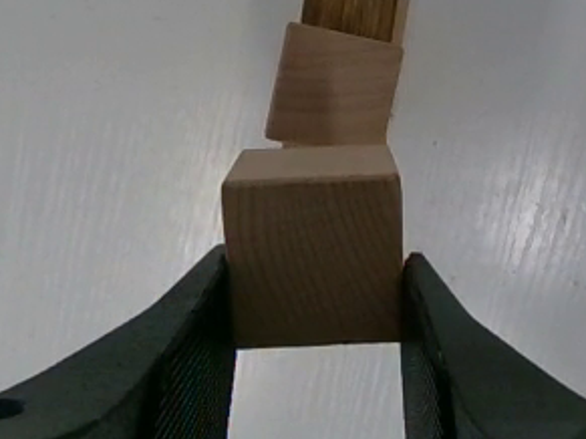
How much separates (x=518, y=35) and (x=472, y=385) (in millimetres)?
262

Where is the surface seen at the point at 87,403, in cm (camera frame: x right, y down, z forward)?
(-2.0, 1.8, 7.9)

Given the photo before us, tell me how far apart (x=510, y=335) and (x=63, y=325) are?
196 mm

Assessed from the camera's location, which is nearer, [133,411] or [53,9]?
[133,411]

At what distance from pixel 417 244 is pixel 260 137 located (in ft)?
0.267

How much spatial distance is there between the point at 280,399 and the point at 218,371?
238 millimetres

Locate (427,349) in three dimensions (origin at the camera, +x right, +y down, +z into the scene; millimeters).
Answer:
(17, 16, 99)

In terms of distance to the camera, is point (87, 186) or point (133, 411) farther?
point (87, 186)

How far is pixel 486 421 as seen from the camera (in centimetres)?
7.1

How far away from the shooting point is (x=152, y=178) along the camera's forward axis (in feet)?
1.113

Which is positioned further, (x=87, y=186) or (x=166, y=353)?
(x=87, y=186)

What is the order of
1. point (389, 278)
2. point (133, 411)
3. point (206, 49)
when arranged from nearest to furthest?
point (133, 411)
point (389, 278)
point (206, 49)

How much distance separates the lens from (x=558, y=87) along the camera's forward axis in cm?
32.0

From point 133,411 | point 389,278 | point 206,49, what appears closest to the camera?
point 133,411

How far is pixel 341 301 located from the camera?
5.30 inches

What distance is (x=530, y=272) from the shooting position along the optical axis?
339 mm

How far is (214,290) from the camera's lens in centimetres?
12.3

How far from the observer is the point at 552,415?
75 mm

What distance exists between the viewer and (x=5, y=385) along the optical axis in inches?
14.34

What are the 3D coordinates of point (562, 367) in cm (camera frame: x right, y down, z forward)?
(12.0, 6.6, 34.8)

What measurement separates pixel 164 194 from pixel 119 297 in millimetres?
50

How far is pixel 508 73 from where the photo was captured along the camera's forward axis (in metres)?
0.320
